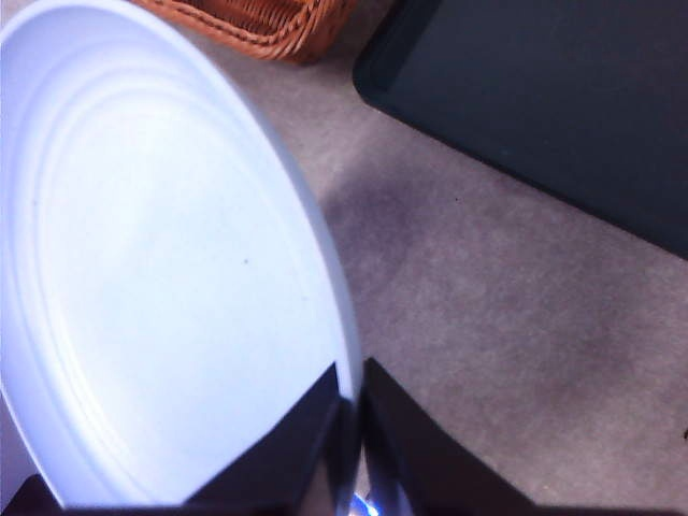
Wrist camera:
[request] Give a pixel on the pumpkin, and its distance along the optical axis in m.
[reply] Not in the image
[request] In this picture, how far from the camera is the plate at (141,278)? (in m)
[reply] 0.178
